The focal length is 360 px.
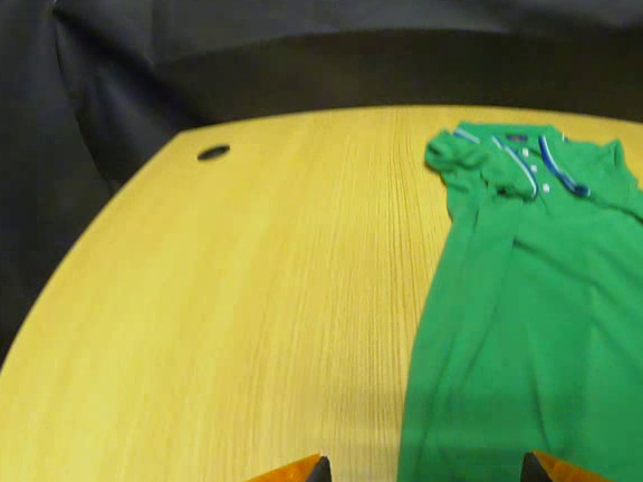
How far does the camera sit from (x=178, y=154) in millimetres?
578

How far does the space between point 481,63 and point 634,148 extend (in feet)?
0.970

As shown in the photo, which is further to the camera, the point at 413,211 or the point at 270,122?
the point at 270,122

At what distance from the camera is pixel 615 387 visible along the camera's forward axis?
5.61 inches

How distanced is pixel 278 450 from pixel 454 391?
11.2 cm

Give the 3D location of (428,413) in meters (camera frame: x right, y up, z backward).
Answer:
(0.054, -0.109, -0.170)

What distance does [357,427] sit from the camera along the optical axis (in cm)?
17.5

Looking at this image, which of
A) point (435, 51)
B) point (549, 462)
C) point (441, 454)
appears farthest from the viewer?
point (435, 51)

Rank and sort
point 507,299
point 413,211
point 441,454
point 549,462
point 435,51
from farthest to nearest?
point 435,51, point 413,211, point 507,299, point 441,454, point 549,462

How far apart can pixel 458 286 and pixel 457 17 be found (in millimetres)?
493

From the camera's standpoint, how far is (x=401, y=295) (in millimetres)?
246

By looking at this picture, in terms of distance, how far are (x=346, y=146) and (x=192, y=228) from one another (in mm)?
234

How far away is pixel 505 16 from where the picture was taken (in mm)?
410

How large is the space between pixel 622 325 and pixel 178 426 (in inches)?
12.39

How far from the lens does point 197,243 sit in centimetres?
34.7

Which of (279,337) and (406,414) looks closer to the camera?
(406,414)

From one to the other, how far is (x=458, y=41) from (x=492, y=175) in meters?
0.324

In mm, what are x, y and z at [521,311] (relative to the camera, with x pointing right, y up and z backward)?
(135, -54, -210)

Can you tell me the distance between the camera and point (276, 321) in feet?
0.819

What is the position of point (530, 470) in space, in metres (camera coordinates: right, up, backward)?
(0.074, -0.101, -0.093)

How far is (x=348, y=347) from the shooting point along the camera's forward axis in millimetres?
221

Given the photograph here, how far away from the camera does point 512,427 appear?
14.9 cm

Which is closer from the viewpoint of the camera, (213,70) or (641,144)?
(641,144)
